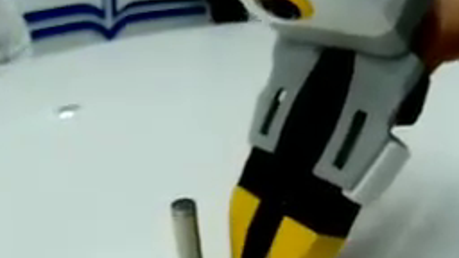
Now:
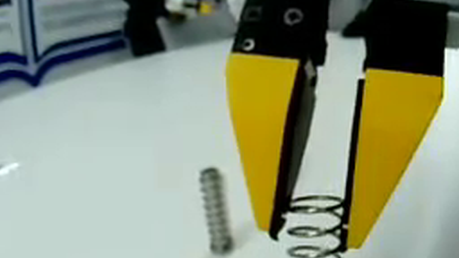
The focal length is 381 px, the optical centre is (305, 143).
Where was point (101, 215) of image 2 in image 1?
[189, 160]
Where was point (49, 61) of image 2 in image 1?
[127, 17]
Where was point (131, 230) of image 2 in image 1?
[220, 176]
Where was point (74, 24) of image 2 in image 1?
out of view
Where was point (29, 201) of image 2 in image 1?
[113, 139]
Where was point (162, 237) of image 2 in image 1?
hidden
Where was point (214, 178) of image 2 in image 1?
hidden
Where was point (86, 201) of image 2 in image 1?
[174, 146]
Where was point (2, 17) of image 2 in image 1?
out of view
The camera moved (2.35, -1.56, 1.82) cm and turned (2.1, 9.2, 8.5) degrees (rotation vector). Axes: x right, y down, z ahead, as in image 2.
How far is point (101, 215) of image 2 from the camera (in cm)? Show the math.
In image 1: (189, 160)
Lens distortion: too large to triangulate
Depth: about 27.9 cm
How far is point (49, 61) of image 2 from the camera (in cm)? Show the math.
In image 1: (127, 17)
Lens distortion: too large to triangulate
Depth: about 186.7 cm
